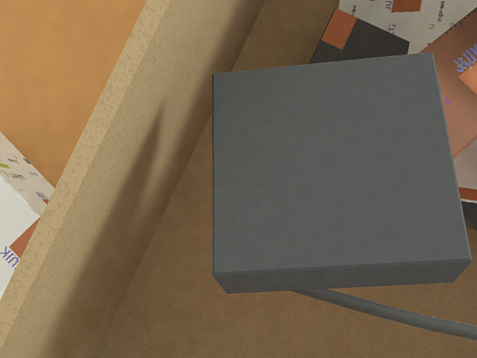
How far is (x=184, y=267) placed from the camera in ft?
1.253

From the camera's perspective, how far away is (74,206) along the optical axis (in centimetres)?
17.2

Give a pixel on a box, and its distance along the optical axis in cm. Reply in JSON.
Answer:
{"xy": [334, 177], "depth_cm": 19.1}

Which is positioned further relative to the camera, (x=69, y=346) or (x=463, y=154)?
(x=463, y=154)

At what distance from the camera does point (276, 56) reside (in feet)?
1.282

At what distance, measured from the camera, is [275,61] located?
0.391 meters

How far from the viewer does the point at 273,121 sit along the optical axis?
0.203 m

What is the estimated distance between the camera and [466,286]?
381 mm

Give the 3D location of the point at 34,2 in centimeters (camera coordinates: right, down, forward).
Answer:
(-14.3, -12.3, 39.6)

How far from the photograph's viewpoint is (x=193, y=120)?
32.4cm

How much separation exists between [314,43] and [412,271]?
0.789 feet

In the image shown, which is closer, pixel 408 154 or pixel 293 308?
pixel 408 154

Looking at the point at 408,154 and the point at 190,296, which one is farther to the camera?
the point at 190,296

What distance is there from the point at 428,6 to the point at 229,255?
23.5cm

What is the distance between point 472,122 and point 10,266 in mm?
242

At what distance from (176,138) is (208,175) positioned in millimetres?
94

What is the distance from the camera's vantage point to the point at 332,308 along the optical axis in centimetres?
38.0

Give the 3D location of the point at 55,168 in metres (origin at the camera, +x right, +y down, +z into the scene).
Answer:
(-0.126, -0.007, 0.389)
